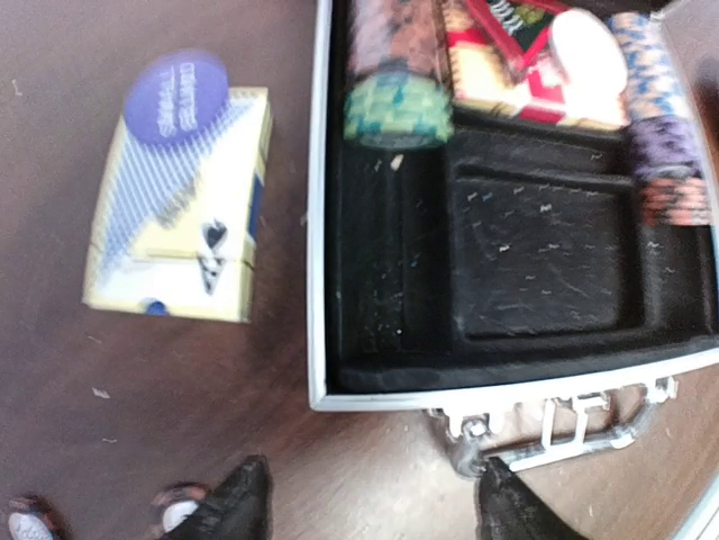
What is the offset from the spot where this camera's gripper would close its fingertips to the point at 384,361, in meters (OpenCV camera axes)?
(0.004, -0.027, 0.030)

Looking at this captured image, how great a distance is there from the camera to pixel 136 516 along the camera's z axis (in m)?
0.13

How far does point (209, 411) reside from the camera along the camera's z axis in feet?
0.46

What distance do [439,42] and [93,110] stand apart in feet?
0.58

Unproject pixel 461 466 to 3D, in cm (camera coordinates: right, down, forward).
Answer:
(3.6, 7.1, 13.2)

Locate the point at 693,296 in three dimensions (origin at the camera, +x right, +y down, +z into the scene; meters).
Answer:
(0.168, 0.008, 0.146)

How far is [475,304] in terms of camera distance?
0.487 ft

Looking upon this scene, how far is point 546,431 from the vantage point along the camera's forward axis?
14.0 cm

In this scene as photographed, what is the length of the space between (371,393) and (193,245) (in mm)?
81

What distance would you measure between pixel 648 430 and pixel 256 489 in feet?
0.64

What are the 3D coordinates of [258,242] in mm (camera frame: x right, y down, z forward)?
(-45, -16, 150)

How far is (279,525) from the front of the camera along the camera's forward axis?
136 mm

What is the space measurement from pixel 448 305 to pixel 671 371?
106 mm

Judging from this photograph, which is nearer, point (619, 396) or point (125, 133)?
point (125, 133)

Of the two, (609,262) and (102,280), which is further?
(609,262)

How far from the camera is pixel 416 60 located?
0.12 m

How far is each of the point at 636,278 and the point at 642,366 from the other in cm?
5.0

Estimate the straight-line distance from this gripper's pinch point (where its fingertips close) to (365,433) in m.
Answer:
0.05

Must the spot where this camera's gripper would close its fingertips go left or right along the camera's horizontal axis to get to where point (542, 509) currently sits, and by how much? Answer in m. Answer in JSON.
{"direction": "right", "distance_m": 0.035}

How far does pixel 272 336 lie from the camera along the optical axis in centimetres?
14.6

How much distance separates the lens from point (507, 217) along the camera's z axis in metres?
0.15

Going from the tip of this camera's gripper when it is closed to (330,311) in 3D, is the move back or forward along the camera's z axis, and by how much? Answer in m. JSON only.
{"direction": "forward", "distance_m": 0.028}

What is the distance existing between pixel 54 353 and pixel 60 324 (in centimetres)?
1.5

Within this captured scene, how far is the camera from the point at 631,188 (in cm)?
14.9
